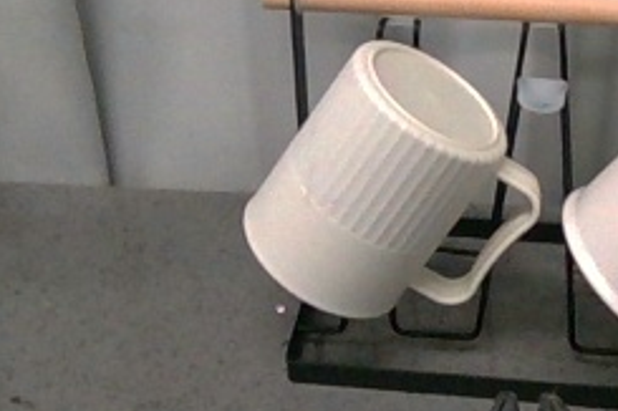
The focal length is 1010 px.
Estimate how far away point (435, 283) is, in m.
0.46
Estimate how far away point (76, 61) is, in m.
0.59
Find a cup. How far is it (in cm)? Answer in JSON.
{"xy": [399, 144], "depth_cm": 39.2}
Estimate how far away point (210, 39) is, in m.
0.57
